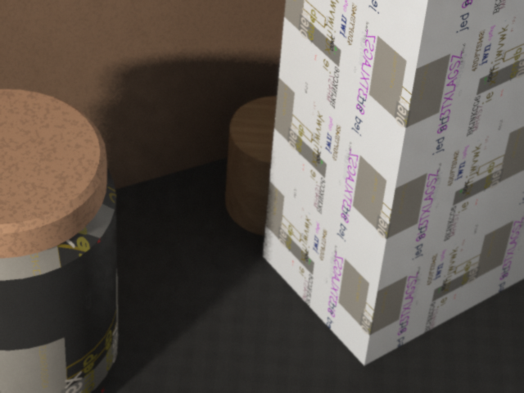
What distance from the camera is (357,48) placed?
47.3 centimetres

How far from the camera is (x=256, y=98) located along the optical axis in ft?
2.007

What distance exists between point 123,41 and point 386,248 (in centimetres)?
13.1

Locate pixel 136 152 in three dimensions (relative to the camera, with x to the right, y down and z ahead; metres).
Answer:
(-0.051, -0.018, 0.602)

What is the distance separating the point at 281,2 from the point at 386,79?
0.410ft

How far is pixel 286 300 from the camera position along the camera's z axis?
57.4cm

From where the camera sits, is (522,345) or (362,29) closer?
(362,29)

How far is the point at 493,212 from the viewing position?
0.538 meters

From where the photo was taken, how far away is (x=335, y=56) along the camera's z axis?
48.6cm

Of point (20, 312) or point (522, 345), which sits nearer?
point (20, 312)

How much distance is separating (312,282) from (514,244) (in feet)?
0.257

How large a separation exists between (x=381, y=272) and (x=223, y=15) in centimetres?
12.4

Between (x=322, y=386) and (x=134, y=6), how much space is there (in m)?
0.157

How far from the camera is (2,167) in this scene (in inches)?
18.35

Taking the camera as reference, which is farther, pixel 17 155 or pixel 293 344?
pixel 293 344

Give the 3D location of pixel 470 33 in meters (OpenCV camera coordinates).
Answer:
(0.064, -0.050, 0.456)

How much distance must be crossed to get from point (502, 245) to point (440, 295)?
0.101 ft

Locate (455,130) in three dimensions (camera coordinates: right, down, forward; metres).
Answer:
(0.064, -0.022, 0.487)

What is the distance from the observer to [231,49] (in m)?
0.586

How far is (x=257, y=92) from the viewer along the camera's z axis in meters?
0.610

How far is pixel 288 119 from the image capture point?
0.528m
